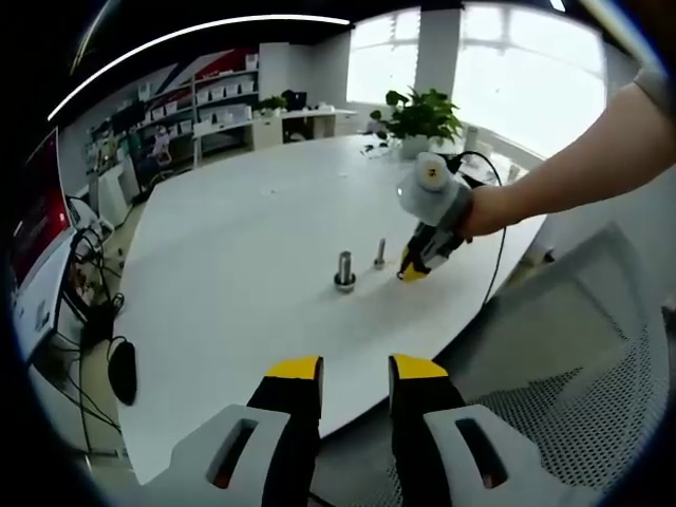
| closer to camera (the spot at pixel <318, 331> vs the spot at pixel <470, 297>) | The spot at pixel <318, 331> |
| depth reading for the spot at pixel <380, 93> | 3047 millimeters |
| less depth (the spot at pixel <437, 213> vs the spot at pixel <349, 247>) | The spot at pixel <437, 213> |
| point-to-point distance the spot at pixel <380, 93>–the spot at pixel <349, 247> | 3847 millimeters |
| farther from lens, the spot at pixel <176, 275> or the spot at pixel <363, 121> | The spot at pixel <363, 121> |
| distance between the spot at pixel <470, 297> and the spot at pixel <176, 275> | 566 millimeters |
